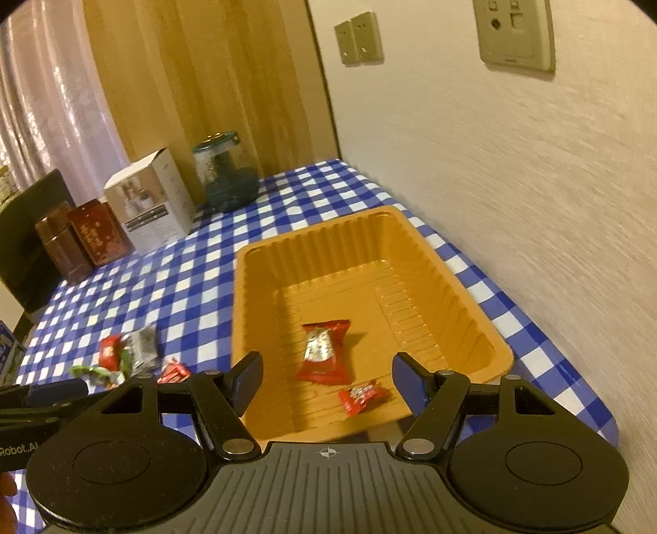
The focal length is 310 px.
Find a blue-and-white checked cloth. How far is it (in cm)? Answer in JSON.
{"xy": [179, 288], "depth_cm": 48.0}
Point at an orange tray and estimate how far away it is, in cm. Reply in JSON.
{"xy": [366, 268], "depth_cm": 41.4}
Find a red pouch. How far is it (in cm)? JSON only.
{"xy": [322, 366], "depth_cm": 28.5}
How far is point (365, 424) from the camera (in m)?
0.19
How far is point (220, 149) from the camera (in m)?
0.56
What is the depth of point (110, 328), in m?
0.44
